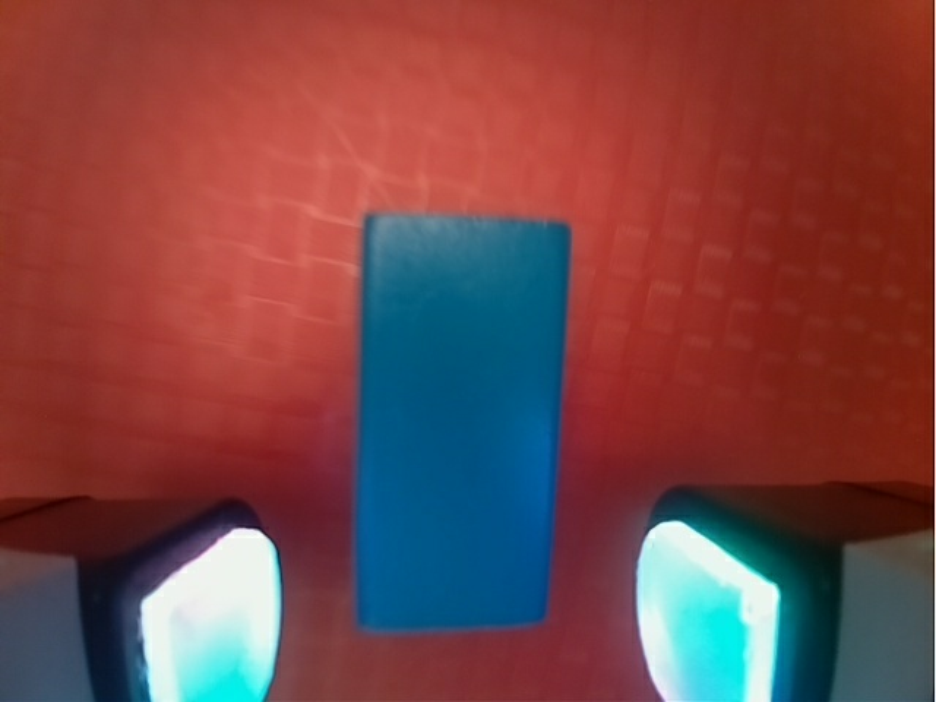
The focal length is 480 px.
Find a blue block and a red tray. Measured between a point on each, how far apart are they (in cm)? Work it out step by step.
Blue block: pixel (461, 424), depth ≈ 6.7 cm
Red tray: pixel (761, 221), depth ≈ 8.5 cm
Offset across the image ≈ 6.5 cm
Depth offset = 8.5 - 6.7 = 1.8 cm
Straight-line distance = sqrt(offset across the image^2 + depth offset^2) = sqrt(6.5^2 + 1.8^2) = 6.7 cm
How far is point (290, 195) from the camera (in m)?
0.079
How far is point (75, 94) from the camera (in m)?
0.075
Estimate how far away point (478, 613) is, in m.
0.069
